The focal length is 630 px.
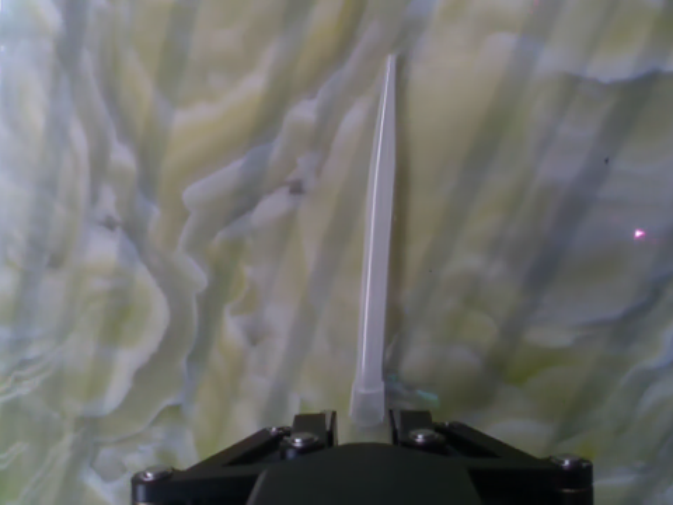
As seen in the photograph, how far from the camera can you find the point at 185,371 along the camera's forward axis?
289 mm

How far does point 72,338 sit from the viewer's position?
29.4 centimetres

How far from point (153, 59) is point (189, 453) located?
0.178 metres

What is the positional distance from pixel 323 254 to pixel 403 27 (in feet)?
0.301

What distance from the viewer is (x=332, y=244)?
0.833 feet

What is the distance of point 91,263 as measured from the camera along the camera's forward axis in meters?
0.278

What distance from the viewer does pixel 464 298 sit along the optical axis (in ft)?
0.824

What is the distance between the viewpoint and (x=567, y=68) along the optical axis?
0.214 meters

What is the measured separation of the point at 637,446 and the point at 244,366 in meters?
0.170

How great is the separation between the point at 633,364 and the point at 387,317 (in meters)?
0.099

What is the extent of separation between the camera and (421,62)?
223 millimetres

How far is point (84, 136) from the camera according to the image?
0.844 ft

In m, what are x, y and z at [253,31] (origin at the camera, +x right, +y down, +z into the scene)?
(-0.030, -0.079, 0.230)

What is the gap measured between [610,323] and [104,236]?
0.209m

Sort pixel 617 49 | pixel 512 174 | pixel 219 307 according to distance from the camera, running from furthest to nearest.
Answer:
1. pixel 219 307
2. pixel 512 174
3. pixel 617 49

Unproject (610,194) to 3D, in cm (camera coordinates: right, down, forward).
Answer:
(10.0, -2.1, 22.6)

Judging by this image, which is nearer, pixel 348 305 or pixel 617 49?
pixel 617 49

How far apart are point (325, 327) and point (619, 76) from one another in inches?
5.81

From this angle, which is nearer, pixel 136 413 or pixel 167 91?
pixel 167 91

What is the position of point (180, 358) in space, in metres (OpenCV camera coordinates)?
(-0.069, 0.047, 0.287)

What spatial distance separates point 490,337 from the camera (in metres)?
0.255

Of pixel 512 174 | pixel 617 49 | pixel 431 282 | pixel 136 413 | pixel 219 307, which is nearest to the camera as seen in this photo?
pixel 617 49
